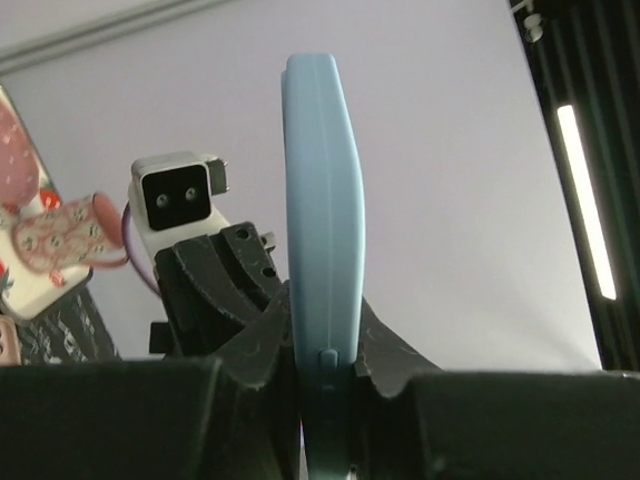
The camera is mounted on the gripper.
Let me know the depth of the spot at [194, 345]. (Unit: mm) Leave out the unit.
250

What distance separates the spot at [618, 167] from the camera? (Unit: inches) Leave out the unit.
84.9

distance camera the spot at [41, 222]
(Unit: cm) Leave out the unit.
60.4

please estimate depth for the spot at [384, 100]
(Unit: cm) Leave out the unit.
84.5

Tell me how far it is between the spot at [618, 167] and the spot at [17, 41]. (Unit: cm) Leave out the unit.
248.6

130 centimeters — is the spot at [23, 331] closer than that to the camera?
Yes.

